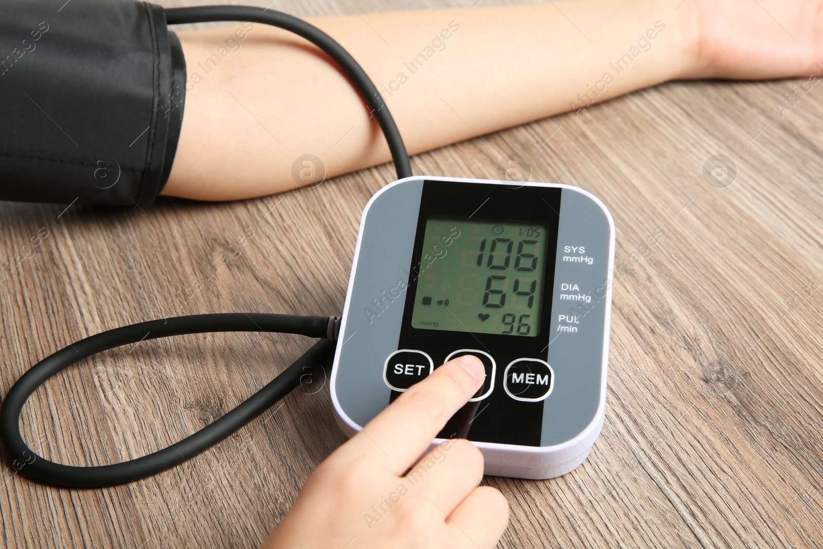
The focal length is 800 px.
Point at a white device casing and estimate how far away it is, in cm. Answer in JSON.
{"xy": [490, 449], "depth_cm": 28.2}
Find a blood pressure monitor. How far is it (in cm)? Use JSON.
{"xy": [484, 312], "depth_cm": 31.1}
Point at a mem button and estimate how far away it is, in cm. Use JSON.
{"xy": [529, 379], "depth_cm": 29.5}
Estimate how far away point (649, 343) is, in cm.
33.1
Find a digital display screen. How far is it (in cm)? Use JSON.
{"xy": [481, 277], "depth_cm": 31.8}
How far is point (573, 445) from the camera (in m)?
0.280
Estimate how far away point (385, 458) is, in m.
0.259
